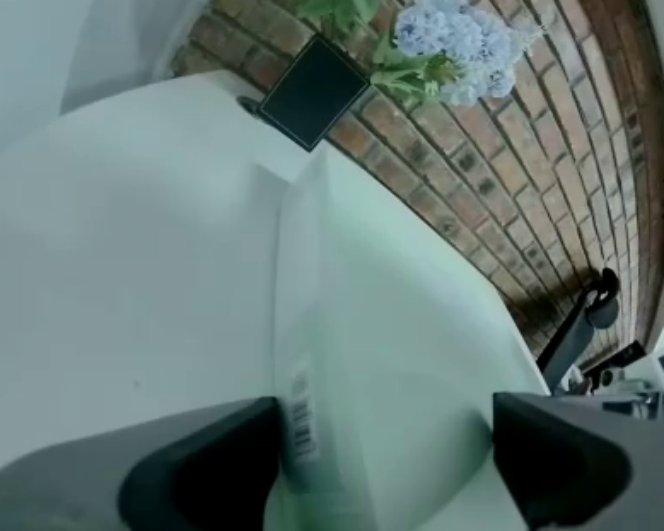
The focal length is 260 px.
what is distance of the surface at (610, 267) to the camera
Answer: about 0.594 m
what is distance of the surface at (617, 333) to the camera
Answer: about 0.969 m
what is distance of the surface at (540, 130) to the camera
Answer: about 0.361 m
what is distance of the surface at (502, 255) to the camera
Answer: about 0.572 m
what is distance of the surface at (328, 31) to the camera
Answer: about 0.300 m
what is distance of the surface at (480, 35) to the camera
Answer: about 0.146 m
